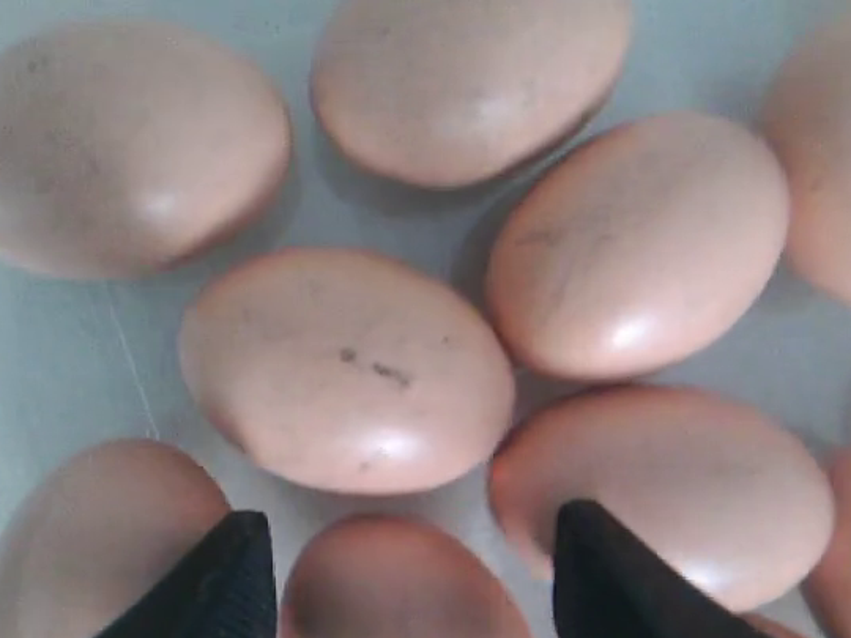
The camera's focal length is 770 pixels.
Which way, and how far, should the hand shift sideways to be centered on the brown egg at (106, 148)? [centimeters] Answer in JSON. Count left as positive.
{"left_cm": 4.6}

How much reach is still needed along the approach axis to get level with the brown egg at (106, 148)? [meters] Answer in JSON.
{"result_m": 0.021}

